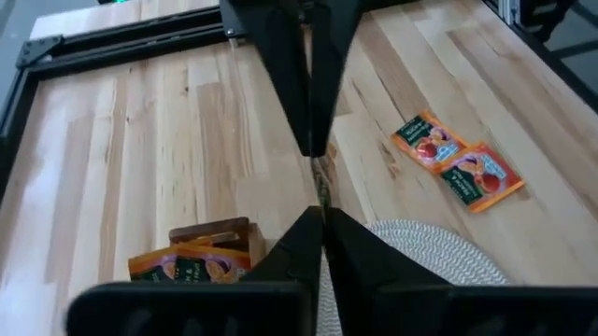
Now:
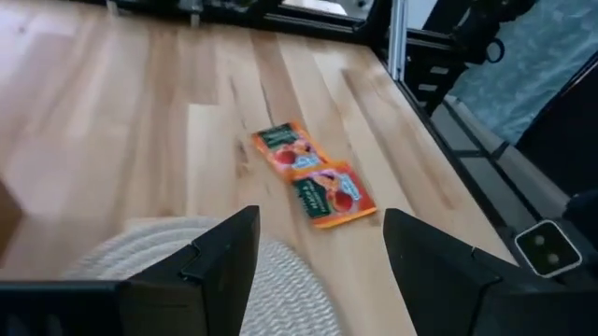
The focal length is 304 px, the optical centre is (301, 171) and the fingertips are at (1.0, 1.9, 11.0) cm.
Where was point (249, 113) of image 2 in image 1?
[379, 112]
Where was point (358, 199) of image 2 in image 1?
[504, 177]
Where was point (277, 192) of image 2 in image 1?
[429, 186]
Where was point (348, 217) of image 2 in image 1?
[499, 197]
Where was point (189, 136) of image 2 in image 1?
[342, 151]
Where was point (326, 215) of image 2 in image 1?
[479, 198]
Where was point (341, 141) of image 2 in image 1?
[471, 118]
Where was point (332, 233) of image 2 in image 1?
[487, 213]
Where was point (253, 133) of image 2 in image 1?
[392, 133]
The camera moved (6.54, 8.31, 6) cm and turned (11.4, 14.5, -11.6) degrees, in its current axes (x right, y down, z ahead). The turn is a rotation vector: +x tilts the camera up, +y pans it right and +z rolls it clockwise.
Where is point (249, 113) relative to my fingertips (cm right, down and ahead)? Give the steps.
Match in image 1: (379, 112)
Lens distortion: small
Corrected for the turn = (379, 112) rotated by (-11.4, -14.5, 11.6) degrees = (304, 182)
Disparity in y = 182 − 113 = 69 px
Pixels from centre = 182 − 171 = 11 px
Depth = (focal length × move down − pixels from centre × move ahead) / disparity = (304 × 8.31 − 11 × 6) / 69 = (2526.24 − 66) / 69 = 2460.24 / 69 = 35.7 cm
Right of the camera = (x − centre x) × depth / focal length = (249 − 301) × 35.7 / 304 = -6.1 cm
Down from the camera = (y − centre y) × depth / focal length = (113 − 171) × 35.7 / 304 = -6.8 cm
Offset = (right, down, depth) − fingertips = (-6.1, -6.8, 35.7) − (1.0, 1.9, 11.0) = (-7.1, -8.7, 24.7) cm
Between the fingers? no
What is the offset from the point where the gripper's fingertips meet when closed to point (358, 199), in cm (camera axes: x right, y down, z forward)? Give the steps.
Match in image 1: (504, 177)
Lens distortion: small
Corrected for the turn = (504, 177) rotated by (-11.4, -14.5, 11.6) degrees = (402, 264)
Disparity in y = 264 − 199 = 65 px
Pixels from centre = 264 − 171 = 93 px
Depth = (focal length × move down − pixels from centre × move ahead) / disparity = (304 × 8.31 − 93 × 6) / 65 = (2526.24 − 558) / 65 = 1968.24 / 65 = 30.3 cm
Right of the camera = (x − centre x) × depth / focal length = (358 − 301) × 30.3 / 304 = 5.7 cm
Down from the camera = (y − centre y) × depth / focal length = (199 − 171) × 30.3 / 304 = 2.8 cm
Offset = (right, down, depth) − fingertips = (5.7, 2.8, 30.3) − (1.0, 1.9, 11.0) = (4.7, 0.9, 19.3) cm
Between the fingers? no
